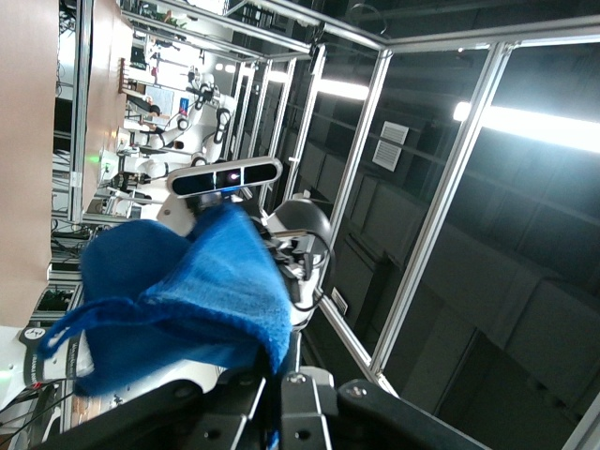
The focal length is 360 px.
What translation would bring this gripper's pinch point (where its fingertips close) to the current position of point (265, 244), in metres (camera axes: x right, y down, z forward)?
(-0.021, -0.050, 0.139)

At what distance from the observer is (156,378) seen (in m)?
0.131

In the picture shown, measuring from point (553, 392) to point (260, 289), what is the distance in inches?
102.66

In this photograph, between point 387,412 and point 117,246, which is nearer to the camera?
point 387,412

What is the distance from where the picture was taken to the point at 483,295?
2538 millimetres

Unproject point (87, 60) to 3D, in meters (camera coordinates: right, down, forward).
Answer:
(-1.047, -0.820, 1.750)

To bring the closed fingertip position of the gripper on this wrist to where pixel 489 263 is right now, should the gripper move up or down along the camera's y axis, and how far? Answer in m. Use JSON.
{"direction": "down", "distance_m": 0.179}

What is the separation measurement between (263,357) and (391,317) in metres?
1.200

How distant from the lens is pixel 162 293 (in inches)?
4.78

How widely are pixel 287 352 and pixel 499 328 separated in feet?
8.874

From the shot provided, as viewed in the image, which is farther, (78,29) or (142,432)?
(78,29)

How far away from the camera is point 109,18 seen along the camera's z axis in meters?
2.208

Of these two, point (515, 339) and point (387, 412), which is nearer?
point (387, 412)

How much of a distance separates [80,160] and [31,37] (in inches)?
42.80

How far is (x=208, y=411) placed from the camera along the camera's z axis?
0.098 m

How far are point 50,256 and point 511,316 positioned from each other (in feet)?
8.396

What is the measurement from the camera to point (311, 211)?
0.464 metres

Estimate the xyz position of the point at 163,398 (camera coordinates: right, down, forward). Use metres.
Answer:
(-0.041, 0.050, 0.106)

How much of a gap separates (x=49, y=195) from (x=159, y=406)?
4.903ft

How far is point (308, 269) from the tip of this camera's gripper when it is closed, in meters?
0.198

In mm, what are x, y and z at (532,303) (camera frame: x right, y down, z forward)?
(1414, 457, 2215)

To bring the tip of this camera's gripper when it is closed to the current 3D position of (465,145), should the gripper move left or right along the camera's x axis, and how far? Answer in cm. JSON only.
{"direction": "right", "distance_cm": 48.0}

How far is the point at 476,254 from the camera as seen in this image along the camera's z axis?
2.603 m

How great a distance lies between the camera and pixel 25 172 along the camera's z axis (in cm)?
102.3

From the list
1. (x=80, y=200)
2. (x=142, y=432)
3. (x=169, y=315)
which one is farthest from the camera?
(x=80, y=200)

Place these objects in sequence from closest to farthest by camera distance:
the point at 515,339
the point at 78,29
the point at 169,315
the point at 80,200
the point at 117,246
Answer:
the point at 169,315
the point at 117,246
the point at 78,29
the point at 80,200
the point at 515,339

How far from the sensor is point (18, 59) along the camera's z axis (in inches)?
34.88
